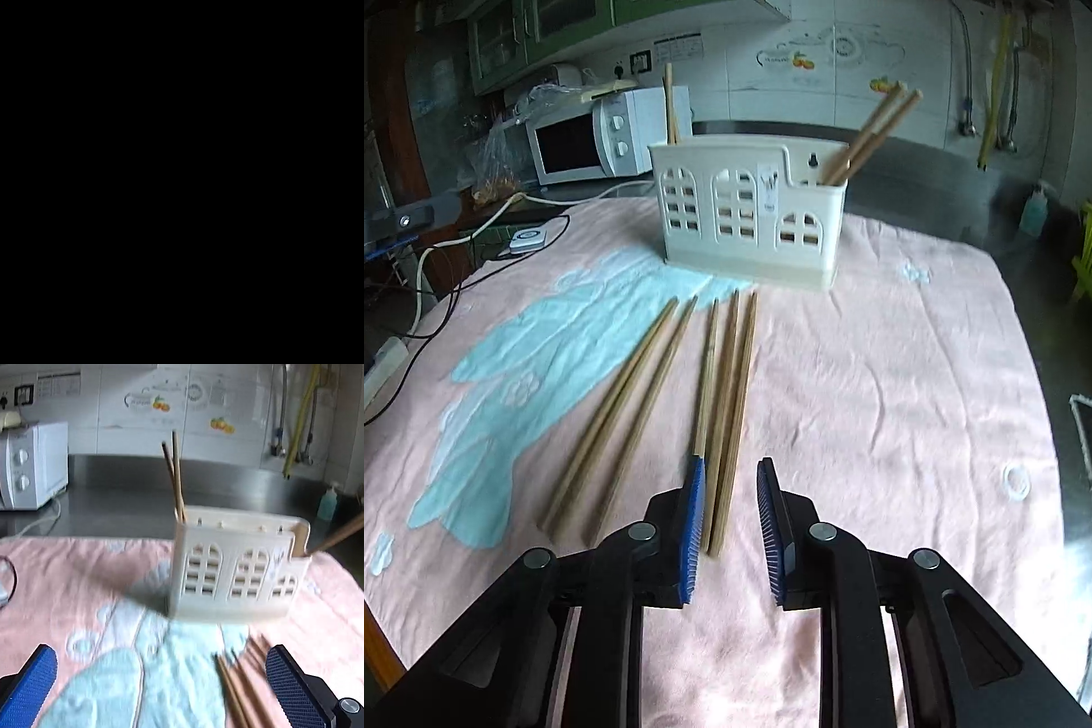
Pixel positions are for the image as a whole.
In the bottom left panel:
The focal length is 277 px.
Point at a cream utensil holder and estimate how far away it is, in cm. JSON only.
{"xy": [233, 572], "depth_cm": 33.9}
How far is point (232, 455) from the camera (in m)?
1.013
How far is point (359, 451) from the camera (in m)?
0.828
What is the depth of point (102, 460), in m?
0.995
